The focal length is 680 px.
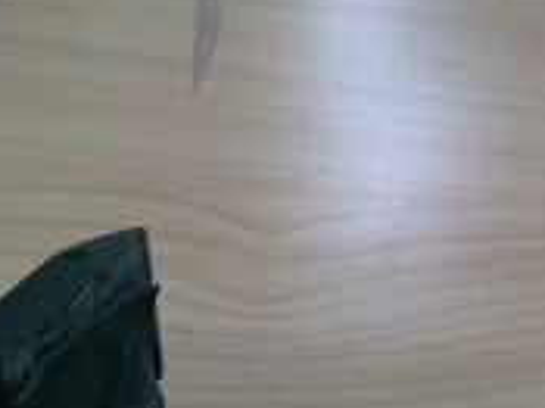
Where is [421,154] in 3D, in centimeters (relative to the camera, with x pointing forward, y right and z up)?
(21.7, 4.9, 1.6)

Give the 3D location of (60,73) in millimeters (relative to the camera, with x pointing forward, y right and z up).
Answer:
(228, -65, 40)

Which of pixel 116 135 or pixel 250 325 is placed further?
pixel 116 135

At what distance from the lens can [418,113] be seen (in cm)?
23.7

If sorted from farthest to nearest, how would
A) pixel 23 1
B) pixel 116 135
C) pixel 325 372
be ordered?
pixel 23 1 > pixel 116 135 > pixel 325 372

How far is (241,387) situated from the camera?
0.141m

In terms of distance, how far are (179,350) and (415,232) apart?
75 millimetres

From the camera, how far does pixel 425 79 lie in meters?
0.258

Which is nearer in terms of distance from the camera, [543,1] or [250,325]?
[250,325]

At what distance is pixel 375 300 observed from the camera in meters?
0.165

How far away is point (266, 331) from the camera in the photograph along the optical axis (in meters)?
0.154

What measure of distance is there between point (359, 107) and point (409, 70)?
0.132 feet

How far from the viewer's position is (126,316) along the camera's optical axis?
86 mm

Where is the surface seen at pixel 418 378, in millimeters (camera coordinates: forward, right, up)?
(147, 33, -39)

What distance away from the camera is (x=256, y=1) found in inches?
11.42

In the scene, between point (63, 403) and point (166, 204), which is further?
point (166, 204)

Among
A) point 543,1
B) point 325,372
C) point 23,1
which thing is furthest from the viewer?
point 543,1

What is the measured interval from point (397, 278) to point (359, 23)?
0.152m

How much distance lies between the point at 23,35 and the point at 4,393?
0.656ft

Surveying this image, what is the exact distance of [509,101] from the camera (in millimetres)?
254

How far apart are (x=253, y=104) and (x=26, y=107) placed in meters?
0.067

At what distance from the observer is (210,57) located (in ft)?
0.814

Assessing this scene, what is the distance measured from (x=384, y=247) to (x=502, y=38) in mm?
163
